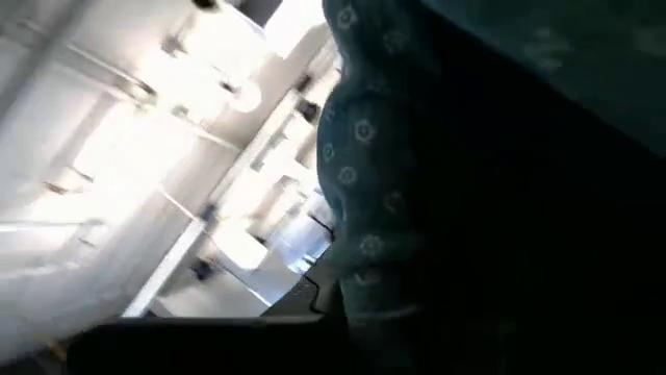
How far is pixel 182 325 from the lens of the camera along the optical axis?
3.6 cm
